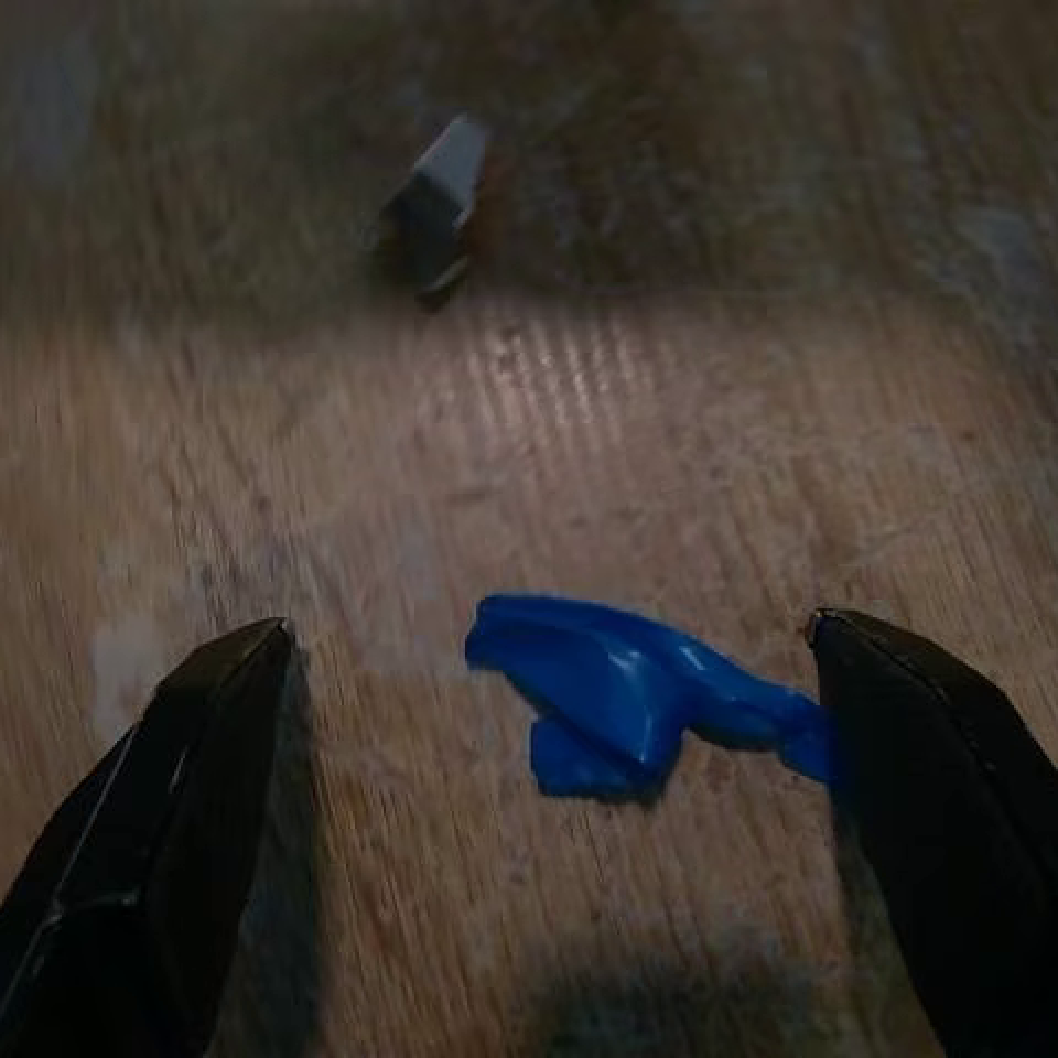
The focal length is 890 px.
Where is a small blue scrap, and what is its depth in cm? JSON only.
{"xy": [613, 682], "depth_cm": 10.6}
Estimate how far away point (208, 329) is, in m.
0.13
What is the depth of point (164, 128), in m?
0.14
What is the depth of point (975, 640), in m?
0.11
